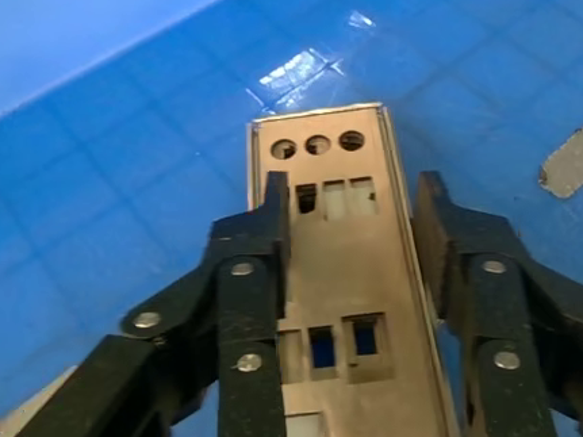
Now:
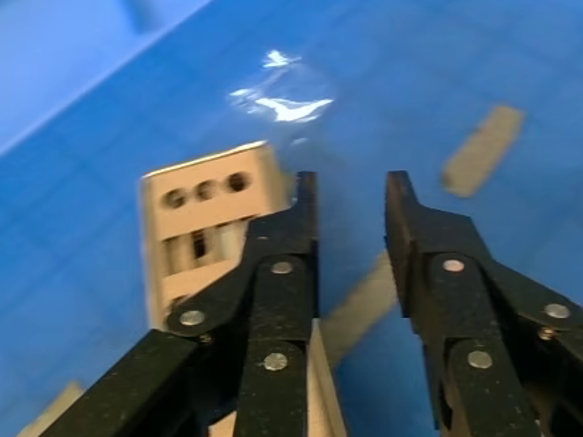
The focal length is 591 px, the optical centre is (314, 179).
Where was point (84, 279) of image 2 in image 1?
[146, 221]
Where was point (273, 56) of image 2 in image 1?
[362, 21]
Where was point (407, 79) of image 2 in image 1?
[506, 66]
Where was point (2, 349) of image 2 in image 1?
[52, 281]
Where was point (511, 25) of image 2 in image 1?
out of view
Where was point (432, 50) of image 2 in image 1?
[534, 41]
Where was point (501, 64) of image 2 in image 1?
out of view
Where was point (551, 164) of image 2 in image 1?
out of view
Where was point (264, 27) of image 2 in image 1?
out of view
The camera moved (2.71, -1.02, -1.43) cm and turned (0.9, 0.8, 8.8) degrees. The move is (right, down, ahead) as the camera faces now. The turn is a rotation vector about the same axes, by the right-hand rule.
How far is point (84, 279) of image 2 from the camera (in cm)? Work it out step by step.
In image 1: (146, 221)
Lens distortion: small
Corrected for the turn = (146, 221) rotated by (-0.9, -0.8, -8.8) degrees = (146, 256)
Parallax in x = 146 - 84 = 62 px
Pixels from centre = 146 - 314 = -168 px
Depth = (focal length * move right - pixels from centre * move ahead) / parallax = (591 * 2.71 - (-168) * (-1.43)) / 62 = (1601.61 - 240.24) / 62 = 1361.37 / 62 = 22.0 cm
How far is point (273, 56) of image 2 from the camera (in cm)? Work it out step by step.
In image 1: (362, 21)
Lens distortion: small
Corrected for the turn = (362, 21) rotated by (-0.9, -0.8, -8.8) degrees = (330, 26)
Parallax in x = 330 - 273 = 57 px
Pixels from centre = 330 - 314 = 16 px
Depth = (focal length * move right - pixels from centre * move ahead) / parallax = (591 * 2.71 - 16 * (-1.43)) / 57 = (1601.61 - (-22.88)) / 57 = 1624.49 / 57 = 28.5 cm
